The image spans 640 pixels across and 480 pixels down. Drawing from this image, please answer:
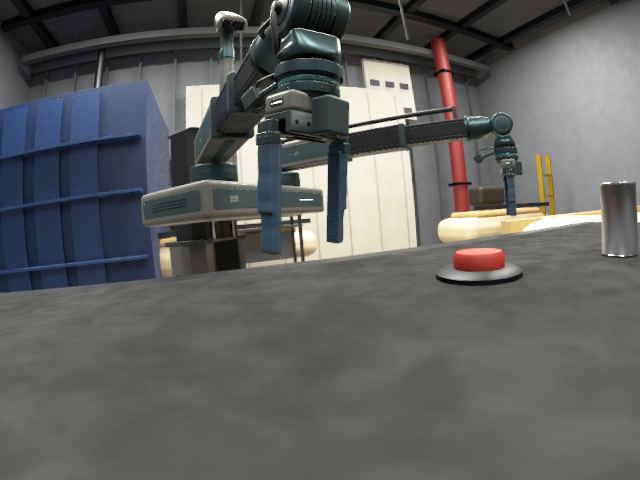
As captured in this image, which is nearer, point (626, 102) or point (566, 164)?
point (626, 102)

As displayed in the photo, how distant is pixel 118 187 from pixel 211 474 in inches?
146.70

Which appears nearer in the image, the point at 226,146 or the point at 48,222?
the point at 226,146

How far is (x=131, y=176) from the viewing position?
310.3cm

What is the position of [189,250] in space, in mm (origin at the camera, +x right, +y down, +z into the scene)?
(-407, 33, 974)

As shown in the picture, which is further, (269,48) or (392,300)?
(269,48)

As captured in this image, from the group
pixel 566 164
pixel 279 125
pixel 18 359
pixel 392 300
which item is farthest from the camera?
pixel 566 164

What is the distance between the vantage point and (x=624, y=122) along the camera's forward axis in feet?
13.412

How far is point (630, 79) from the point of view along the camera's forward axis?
3693 mm

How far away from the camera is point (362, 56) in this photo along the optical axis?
21.750ft

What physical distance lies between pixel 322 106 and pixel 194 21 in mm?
6752

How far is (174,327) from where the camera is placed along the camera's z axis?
0.221m

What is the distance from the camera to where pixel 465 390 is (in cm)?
11.0

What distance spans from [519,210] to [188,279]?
5.881m

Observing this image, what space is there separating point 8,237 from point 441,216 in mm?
8035

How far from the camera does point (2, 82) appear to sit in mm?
3412

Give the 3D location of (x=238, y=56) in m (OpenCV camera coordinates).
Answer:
(-1.657, -3.731, 5.849)

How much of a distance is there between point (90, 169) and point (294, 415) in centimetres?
382.4

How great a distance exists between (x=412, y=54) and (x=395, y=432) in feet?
28.145

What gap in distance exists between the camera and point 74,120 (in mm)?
2798

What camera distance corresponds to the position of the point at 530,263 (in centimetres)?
33.0

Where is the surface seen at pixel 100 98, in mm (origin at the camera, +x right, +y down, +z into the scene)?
(-2473, -1594, 2901)

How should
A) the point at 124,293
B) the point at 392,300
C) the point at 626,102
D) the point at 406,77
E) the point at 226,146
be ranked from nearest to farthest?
the point at 392,300
the point at 124,293
the point at 226,146
the point at 626,102
the point at 406,77
